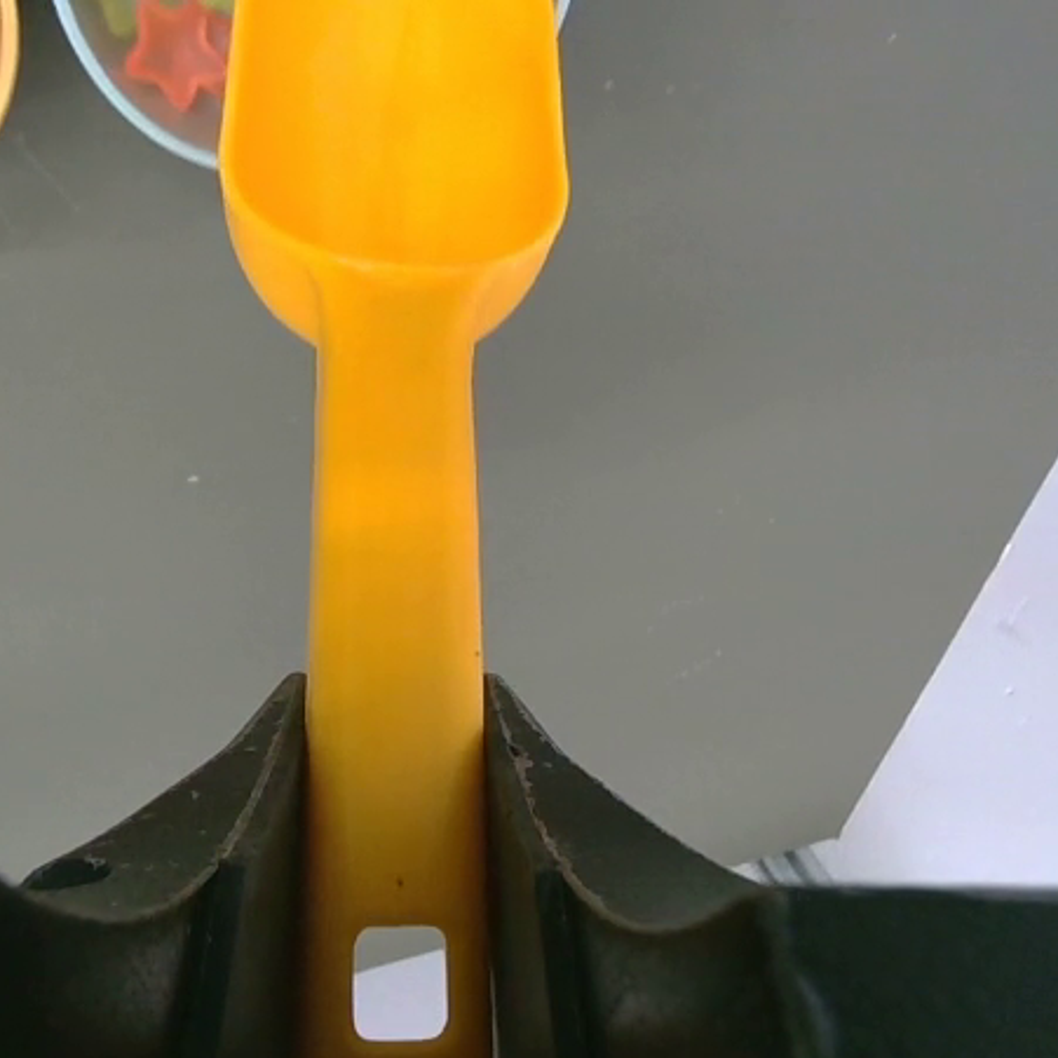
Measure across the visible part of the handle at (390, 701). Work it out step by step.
Real span ≈ 2.1 cm
Edge pixels: (308, 701), (482, 701)
Apparent span = 482 - 308 = 174 px
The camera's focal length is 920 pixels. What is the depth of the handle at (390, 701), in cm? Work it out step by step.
Depth = focal length · real span / apparent span = 920 · 2.1 / 174 = 11.1 cm
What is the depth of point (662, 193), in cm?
26.8
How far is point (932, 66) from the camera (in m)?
0.267
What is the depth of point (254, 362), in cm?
26.5
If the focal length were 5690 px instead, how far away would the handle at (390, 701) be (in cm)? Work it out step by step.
Depth = focal length · real span / apparent span = 5690 · 2.1 / 174 = 68.7 cm
